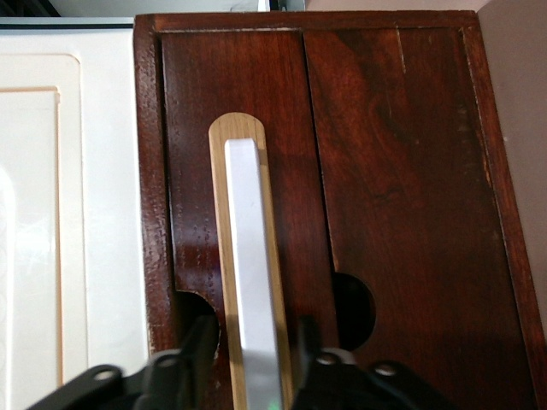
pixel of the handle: (248,256)
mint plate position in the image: not found
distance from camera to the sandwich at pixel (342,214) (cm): no sandwich visible
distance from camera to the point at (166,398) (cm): 8.7
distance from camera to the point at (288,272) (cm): 16.2
